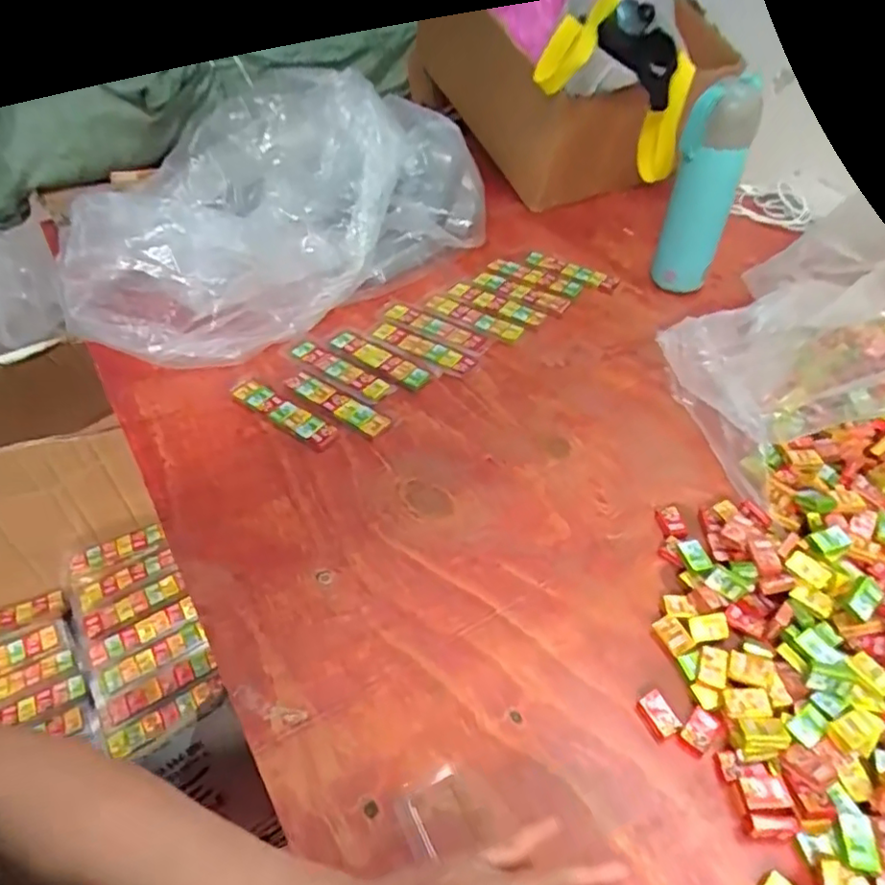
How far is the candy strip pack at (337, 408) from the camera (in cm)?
57.1
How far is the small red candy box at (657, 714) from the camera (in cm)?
38.0
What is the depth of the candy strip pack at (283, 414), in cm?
56.3
